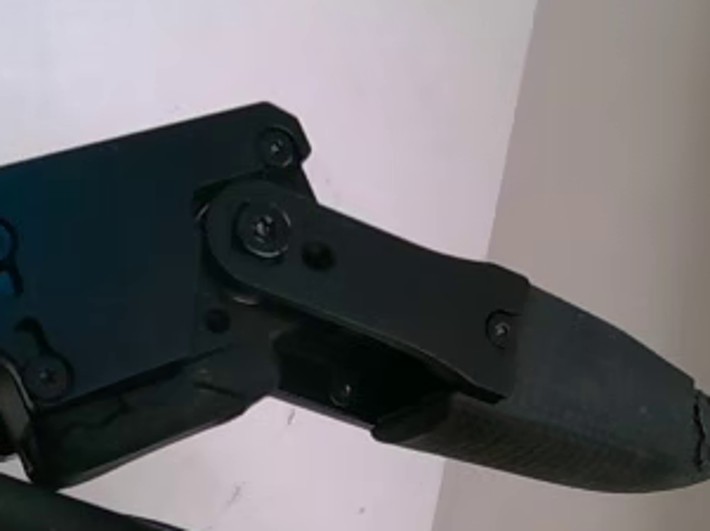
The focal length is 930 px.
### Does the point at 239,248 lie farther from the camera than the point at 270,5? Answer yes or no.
No

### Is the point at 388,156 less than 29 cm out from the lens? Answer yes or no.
No

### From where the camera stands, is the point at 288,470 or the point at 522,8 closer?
The point at 288,470

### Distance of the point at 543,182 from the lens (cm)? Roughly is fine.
61 cm

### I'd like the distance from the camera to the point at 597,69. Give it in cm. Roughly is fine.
64 cm

